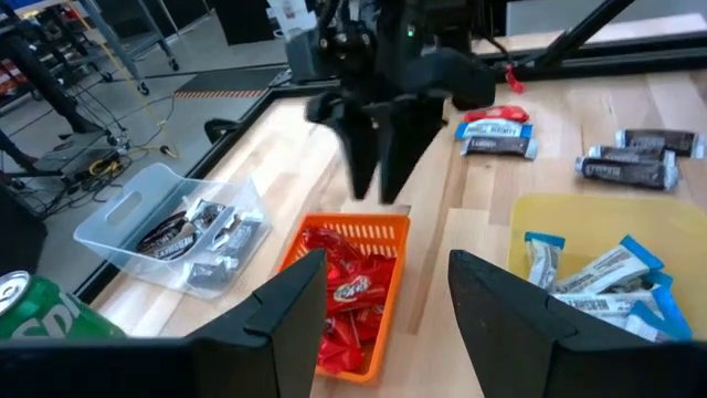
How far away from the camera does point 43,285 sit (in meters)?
0.309

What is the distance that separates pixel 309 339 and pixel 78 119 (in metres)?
4.131

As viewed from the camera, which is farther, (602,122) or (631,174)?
(602,122)

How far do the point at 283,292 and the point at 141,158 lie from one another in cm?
327.7

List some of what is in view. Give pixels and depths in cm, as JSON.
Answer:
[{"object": "orange bin", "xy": [348, 290], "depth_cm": 30.1}]

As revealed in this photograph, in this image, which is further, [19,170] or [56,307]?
[19,170]

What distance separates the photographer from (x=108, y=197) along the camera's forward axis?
8.342ft

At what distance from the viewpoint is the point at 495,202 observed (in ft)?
1.296

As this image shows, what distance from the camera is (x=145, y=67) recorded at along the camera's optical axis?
4.623 m

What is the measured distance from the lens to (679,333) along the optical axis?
0.781 ft

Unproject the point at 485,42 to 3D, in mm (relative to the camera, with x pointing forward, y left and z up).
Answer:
(661, -239, 297)

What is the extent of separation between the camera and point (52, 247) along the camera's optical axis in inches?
88.34

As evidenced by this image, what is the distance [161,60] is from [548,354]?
5.666 m

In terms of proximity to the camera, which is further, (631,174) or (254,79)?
(254,79)

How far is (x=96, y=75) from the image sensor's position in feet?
13.805

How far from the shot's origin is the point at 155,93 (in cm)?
392.3

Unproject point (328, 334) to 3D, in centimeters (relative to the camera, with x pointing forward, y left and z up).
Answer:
(28.9, 2.3, -10.7)

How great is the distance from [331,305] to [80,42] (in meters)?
4.827
